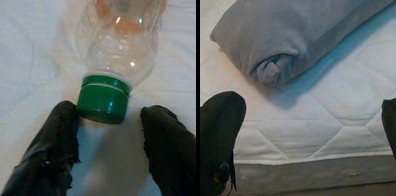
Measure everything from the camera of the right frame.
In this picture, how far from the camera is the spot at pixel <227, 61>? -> 19.1 in
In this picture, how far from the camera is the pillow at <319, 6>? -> 12.9 in
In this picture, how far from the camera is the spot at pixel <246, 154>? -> 16.5 in
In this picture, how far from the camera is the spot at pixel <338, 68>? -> 15.9 in
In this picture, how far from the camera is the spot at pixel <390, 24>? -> 16.7 in
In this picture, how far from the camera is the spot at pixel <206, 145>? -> 2.6 in
